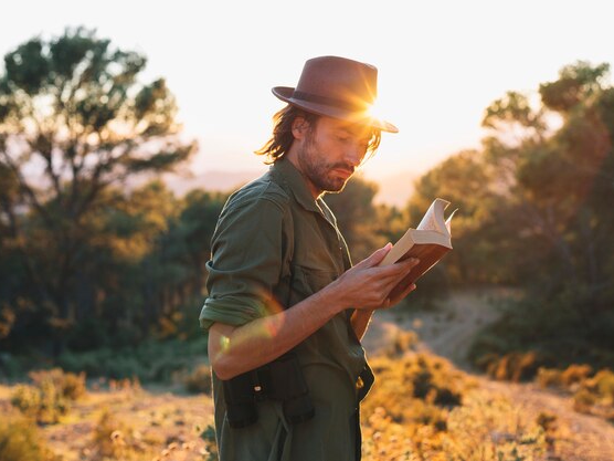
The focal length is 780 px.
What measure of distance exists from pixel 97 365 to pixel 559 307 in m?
15.1

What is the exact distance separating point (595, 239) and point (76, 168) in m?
18.4

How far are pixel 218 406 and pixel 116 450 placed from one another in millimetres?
4611

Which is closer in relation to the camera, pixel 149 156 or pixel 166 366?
pixel 166 366

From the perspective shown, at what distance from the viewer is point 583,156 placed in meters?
19.9

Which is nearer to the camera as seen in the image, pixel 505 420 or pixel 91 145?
pixel 505 420

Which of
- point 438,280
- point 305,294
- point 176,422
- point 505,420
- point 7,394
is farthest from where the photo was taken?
point 438,280

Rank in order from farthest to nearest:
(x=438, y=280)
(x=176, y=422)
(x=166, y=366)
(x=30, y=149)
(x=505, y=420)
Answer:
(x=438, y=280), (x=30, y=149), (x=166, y=366), (x=176, y=422), (x=505, y=420)

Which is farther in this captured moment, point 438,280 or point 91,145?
point 438,280

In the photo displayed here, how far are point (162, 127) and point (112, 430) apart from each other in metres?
20.5

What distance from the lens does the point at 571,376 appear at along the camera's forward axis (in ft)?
56.7

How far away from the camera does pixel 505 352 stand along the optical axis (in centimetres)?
2567

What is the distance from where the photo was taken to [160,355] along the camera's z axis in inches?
1105

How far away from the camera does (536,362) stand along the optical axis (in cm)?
2207

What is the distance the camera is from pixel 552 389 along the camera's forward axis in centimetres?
1668

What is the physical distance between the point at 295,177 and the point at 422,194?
5394cm

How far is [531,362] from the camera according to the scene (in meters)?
21.3

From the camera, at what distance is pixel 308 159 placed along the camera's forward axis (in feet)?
7.53

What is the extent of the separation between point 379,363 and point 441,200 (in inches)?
584

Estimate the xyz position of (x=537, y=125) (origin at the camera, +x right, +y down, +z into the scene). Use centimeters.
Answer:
(792, -361, 2694)

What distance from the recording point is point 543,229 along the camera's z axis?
29.6 m

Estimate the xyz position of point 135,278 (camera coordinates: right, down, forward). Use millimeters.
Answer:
(-9154, 2531, 41649)

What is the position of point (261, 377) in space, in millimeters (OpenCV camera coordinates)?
(-122, 391, 2080)
